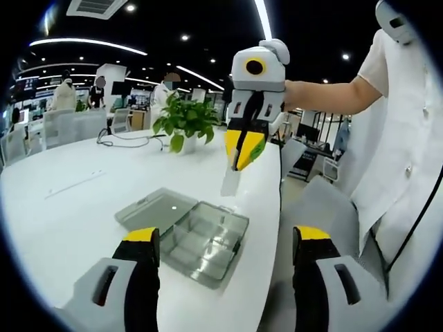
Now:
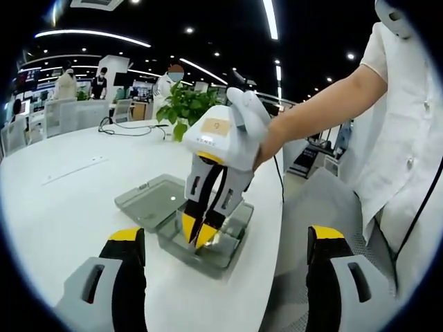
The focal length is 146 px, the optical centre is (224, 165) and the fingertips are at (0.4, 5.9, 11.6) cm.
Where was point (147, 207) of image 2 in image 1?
[146, 222]
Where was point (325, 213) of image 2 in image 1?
[321, 223]
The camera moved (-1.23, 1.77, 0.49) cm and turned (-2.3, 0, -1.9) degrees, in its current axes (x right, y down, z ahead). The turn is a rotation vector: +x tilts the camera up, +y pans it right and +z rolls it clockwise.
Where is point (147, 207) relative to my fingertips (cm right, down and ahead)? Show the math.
Same point in image 1: (146, 222)
Lens distortion: too large to triangulate
Estimated depth ≈ 23.4 cm
Right of the camera ≈ -14.3 cm
Down from the camera ≈ 7.9 cm
Offset = (right, down, depth) - fingertips = (-14.3, 7.9, 23.4) - (0.4, 5.9, 11.6) = (-14.7, 2.0, 11.8) cm
Between the fingers? no
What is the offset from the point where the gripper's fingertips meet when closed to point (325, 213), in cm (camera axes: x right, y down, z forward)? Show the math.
Same point in image 1: (321, 223)
Lens distortion: too large to triangulate
Estimated depth ≈ 23.1 cm
Right of the camera ≈ 20.4 cm
Down from the camera ≈ 9.7 cm
Offset = (right, down, depth) - fingertips = (20.4, 9.7, 23.1) - (0.4, 5.9, 11.6) = (20.0, 3.8, 11.5) cm
Between the fingers? no
